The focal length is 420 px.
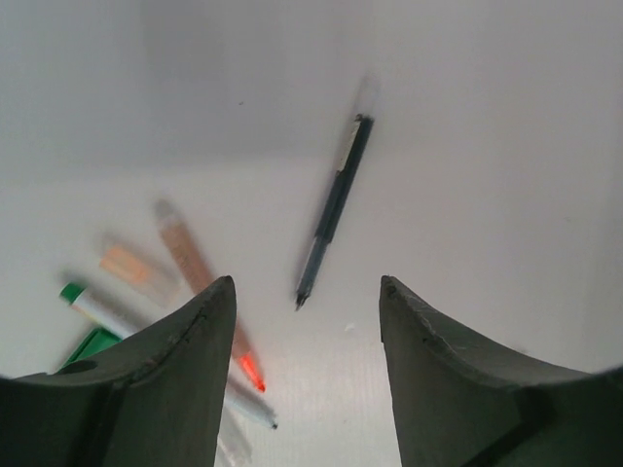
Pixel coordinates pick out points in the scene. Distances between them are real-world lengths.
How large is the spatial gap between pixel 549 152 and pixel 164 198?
0.207 meters

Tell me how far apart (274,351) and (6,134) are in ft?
0.551

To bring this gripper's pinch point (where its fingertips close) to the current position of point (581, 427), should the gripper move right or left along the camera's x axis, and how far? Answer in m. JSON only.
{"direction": "right", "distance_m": 0.030}

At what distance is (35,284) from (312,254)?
0.139 metres

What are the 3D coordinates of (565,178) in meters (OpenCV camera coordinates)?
(0.142, -0.031, 0.234)

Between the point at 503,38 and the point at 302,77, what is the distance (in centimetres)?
10.7

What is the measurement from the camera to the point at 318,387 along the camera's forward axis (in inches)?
9.28

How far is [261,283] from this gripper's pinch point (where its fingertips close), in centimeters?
7.6

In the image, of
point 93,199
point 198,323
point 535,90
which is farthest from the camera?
point 535,90

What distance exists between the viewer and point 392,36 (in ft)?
0.681

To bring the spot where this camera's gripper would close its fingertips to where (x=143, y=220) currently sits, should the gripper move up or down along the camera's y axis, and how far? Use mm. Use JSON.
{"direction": "up", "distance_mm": 25}

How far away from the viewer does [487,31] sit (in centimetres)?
21.4

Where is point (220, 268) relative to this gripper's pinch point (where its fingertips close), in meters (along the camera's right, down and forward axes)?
(-0.045, -0.001, 0.067)

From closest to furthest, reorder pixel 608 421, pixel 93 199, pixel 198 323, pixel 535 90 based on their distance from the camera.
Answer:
1. pixel 608 421
2. pixel 198 323
3. pixel 93 199
4. pixel 535 90

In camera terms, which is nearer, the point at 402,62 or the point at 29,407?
the point at 29,407

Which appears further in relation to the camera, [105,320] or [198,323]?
[105,320]

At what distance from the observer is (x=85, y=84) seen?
0.193 m

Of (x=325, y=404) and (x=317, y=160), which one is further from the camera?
(x=325, y=404)

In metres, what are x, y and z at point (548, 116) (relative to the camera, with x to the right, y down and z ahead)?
(0.129, -0.064, 0.226)

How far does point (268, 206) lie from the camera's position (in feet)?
0.701

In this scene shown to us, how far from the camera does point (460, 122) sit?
22.0 cm

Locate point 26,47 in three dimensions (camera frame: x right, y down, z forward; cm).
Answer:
(-12.8, -8.4, 18.7)

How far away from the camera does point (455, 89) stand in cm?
21.6

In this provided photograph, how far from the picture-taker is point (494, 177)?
0.747ft

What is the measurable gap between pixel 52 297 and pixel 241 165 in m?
0.115

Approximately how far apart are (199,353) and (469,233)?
179 mm

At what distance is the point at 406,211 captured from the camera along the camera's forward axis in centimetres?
22.4
